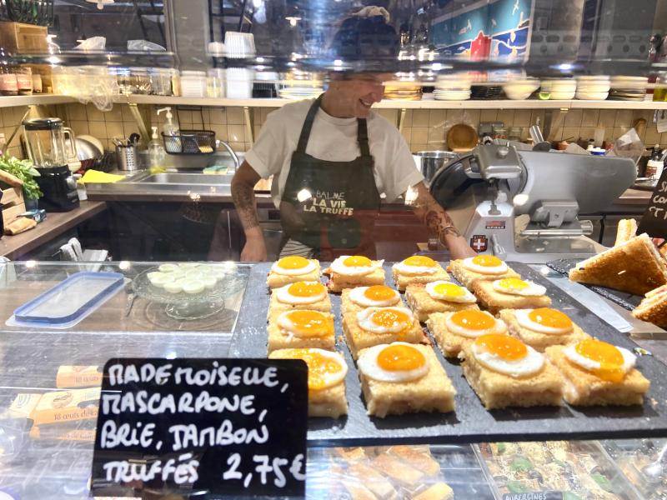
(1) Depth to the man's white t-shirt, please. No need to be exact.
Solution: About 1.6m
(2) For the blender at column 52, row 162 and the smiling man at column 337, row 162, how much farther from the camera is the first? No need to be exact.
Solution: About 1.4m
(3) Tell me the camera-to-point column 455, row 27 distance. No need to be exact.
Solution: About 1.2m
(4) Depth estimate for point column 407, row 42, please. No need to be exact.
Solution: About 1.2m
